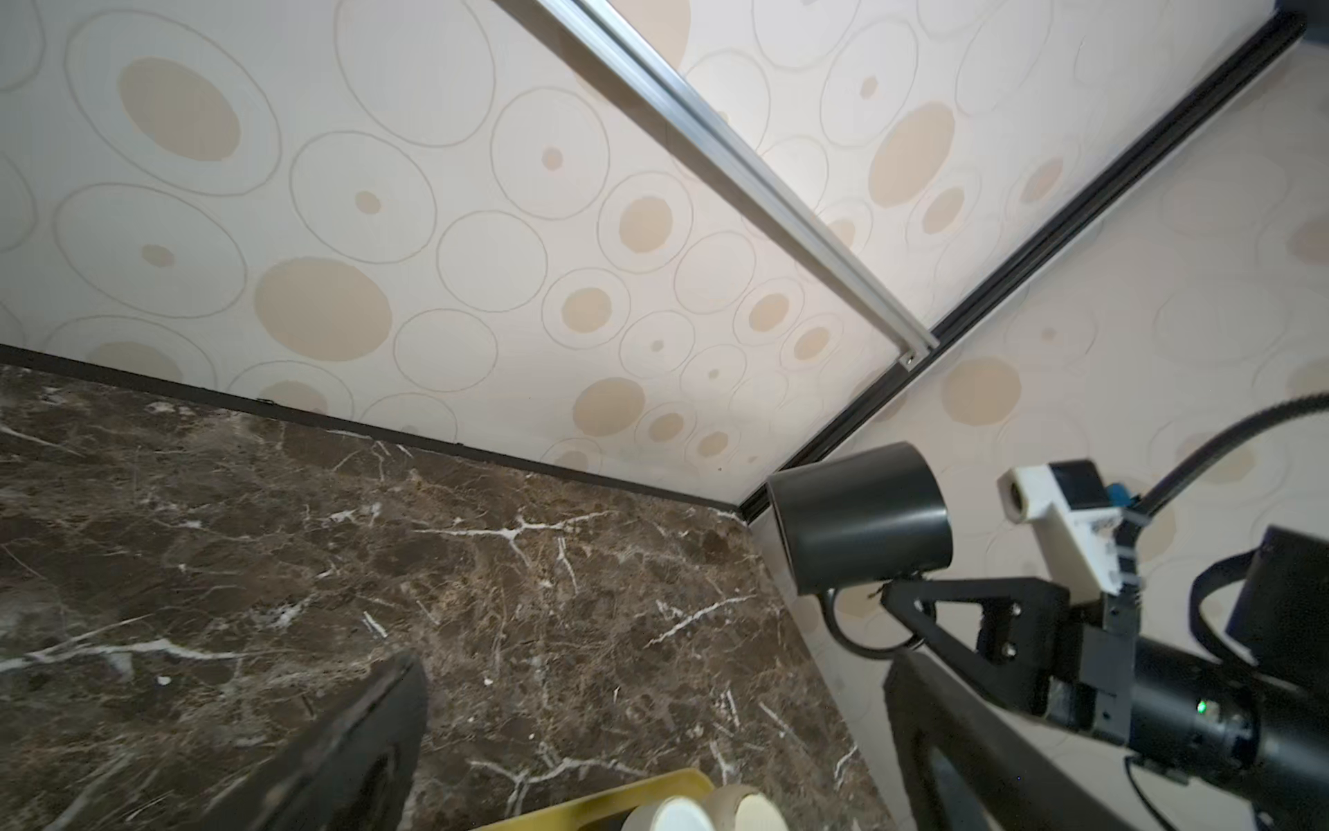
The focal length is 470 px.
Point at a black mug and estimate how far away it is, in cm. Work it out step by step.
Pixel: (860, 509)
Edges: (791, 574), (951, 535)
Size in the image = √((951 − 791)² + (574 − 535)²) = 165 px
Real size ≈ 9.7 cm
Distance = focal length × real size / size in the image = 470 × 9.7 / 165 = 27.6 cm
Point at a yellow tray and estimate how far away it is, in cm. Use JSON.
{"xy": [606, 806], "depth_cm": 39.5}
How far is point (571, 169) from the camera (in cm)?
42.7
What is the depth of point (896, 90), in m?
0.471
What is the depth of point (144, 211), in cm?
34.4
